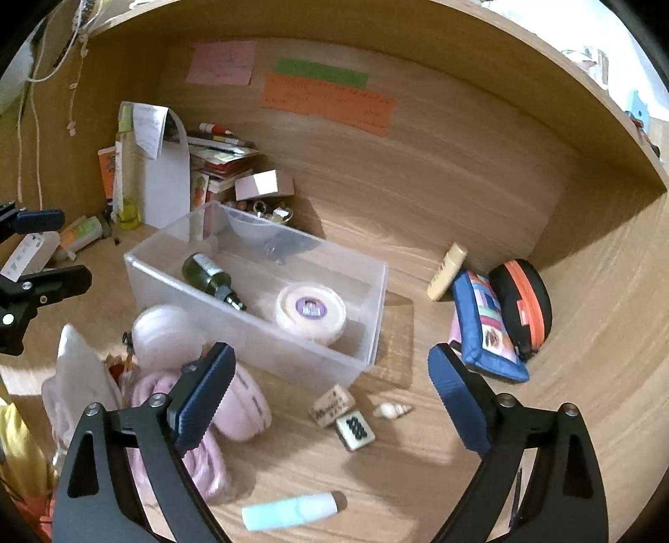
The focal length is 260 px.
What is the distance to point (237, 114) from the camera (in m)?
0.35

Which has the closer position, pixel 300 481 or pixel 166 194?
pixel 300 481

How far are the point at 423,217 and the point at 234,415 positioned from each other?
1.192 ft

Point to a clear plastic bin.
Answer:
(167, 276)

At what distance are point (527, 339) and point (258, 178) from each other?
420mm

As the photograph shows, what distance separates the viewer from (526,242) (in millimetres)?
342

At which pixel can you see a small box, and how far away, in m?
(333, 405), 0.197 m

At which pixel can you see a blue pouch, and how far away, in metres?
(487,330), 0.271 metres

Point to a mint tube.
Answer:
[289,510]

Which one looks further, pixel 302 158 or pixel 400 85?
pixel 302 158

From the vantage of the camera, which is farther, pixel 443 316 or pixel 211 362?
pixel 443 316

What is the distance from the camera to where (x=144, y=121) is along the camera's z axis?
226 mm

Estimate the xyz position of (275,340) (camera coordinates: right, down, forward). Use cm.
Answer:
(-4.4, 4.8, 19.2)

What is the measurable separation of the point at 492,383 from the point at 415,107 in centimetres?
39.9

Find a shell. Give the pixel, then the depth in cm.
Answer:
(393, 410), 21.7 cm

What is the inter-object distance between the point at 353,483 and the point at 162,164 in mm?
462

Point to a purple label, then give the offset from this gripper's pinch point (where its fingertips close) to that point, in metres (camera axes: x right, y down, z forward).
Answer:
[310,311], offset (-0.019, -0.007, 0.094)

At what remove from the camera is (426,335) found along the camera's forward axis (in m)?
0.33

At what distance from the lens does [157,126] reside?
0.706 feet

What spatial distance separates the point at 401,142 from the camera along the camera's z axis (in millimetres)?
326

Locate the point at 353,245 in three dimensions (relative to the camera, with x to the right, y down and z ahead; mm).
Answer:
(37, -54, 432)

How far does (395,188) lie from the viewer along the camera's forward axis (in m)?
0.36

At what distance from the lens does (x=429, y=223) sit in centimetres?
38.0
